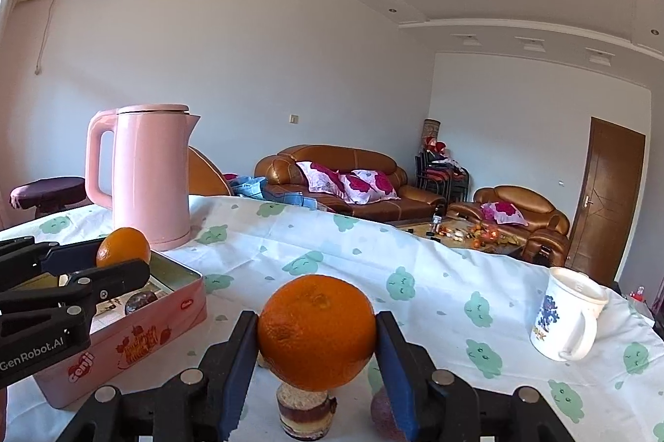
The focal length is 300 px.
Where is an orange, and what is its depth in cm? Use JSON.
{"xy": [317, 324], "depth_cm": 10.0}
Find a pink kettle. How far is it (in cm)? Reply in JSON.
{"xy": [148, 198], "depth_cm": 40.3}
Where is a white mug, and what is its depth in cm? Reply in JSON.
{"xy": [566, 324], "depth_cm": 25.1}
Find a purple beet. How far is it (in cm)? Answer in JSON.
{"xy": [383, 419], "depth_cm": 17.3}
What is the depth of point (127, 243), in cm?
15.9
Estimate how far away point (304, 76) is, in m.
2.809
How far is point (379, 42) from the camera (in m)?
3.229
